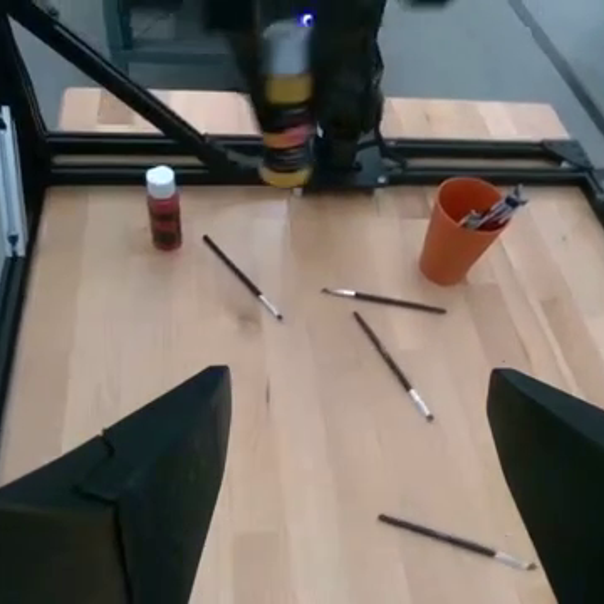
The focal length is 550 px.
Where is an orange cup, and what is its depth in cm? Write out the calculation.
Pixel: (453, 249)
Edge pixels: (450, 284), (478, 180)
Size in pixels = sqrt((478 - 450)^2 + (284 - 180)^2) = 108 px
Actual size ≈ 11.9 cm
Distance from the camera = focal length * actual size / size in pixels = 550 * 11.9 / 108 = 60.6 cm
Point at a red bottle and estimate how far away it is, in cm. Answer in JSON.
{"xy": [161, 195], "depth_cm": 54.6}
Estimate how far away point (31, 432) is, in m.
0.477
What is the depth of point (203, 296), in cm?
58.3
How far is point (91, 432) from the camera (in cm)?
48.4
